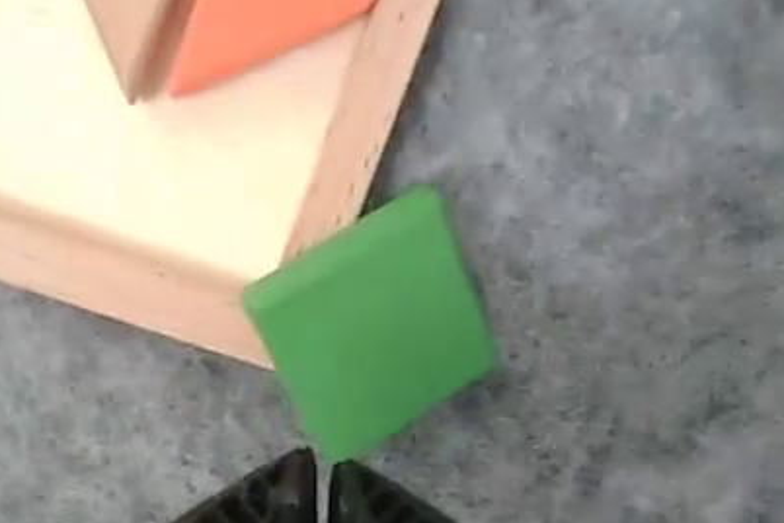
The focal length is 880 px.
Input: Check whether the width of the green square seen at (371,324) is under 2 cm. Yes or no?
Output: no
